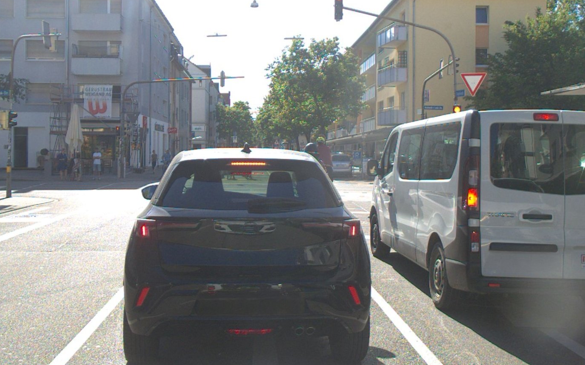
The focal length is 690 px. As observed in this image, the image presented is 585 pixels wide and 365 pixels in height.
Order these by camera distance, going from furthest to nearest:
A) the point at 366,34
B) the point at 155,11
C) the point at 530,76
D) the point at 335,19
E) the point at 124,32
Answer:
the point at 366,34
the point at 155,11
the point at 124,32
the point at 530,76
the point at 335,19

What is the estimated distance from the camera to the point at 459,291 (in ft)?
22.6

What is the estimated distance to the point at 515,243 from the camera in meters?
6.32

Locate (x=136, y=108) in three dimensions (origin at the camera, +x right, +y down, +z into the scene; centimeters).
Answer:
(-1066, -481, 4619)

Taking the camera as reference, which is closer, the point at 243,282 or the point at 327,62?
the point at 243,282

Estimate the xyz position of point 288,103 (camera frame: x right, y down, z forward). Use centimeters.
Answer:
(-38, -666, 6060)

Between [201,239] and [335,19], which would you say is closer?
[201,239]

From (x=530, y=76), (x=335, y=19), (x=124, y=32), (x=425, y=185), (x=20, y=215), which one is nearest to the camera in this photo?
(x=425, y=185)

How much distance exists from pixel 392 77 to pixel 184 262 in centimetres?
4462

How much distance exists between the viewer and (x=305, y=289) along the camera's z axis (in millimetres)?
4584

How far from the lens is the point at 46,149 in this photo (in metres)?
45.3

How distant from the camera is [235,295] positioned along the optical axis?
171 inches

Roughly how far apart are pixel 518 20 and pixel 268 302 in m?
47.3

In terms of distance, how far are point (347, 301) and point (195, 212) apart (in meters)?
1.19

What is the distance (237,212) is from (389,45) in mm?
47527

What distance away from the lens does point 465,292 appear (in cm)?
689

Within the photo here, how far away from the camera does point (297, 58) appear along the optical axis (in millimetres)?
55540

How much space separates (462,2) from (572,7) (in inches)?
331

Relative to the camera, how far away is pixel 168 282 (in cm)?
454

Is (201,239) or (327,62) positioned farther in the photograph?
(327,62)

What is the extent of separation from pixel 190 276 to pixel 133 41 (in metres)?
43.8

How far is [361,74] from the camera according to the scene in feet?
225

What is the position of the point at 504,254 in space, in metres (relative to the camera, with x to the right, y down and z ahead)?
(1.95, 0.63, 6.43)
